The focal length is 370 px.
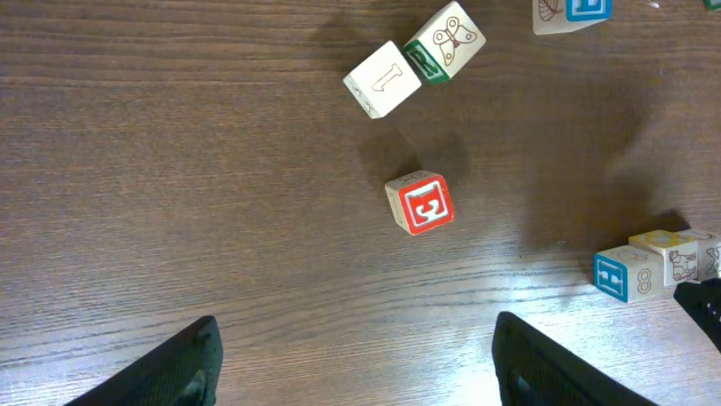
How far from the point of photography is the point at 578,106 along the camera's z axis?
0.869ft

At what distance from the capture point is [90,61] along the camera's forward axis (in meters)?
0.204

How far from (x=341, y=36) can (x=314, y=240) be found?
130mm

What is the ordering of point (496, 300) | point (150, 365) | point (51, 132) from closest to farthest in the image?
point (150, 365) → point (51, 132) → point (496, 300)

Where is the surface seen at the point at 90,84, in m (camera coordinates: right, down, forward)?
(-0.151, -0.067, 0.206)

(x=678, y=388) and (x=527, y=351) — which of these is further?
(x=678, y=388)

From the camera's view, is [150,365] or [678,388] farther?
[678,388]

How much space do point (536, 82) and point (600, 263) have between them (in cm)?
14.8

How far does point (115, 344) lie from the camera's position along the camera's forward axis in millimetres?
234

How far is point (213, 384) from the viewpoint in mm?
91

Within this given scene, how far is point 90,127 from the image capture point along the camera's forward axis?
0.210 metres

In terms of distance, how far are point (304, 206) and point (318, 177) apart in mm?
21

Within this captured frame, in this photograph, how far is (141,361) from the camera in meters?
0.069

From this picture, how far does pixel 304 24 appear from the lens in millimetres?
221

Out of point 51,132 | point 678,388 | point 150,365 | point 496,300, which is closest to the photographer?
point 150,365

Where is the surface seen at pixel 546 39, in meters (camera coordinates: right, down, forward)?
(0.127, -0.111, 0.251)

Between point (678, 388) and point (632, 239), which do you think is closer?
point (632, 239)

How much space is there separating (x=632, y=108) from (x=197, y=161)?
0.309 meters

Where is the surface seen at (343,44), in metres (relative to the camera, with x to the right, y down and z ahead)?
(-0.011, -0.097, 0.227)

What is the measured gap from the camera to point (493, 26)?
243 millimetres

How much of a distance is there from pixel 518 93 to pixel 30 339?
1.145ft

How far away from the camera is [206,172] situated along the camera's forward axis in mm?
226
